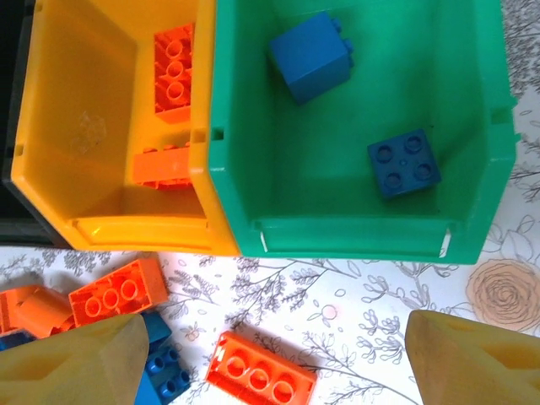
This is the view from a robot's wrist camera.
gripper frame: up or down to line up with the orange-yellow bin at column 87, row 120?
Go up.
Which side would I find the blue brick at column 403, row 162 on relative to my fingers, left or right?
Pretty sure it's right.
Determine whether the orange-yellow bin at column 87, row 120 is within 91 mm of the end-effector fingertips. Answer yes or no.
No
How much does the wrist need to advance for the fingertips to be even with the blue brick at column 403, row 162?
Close to 101 mm.
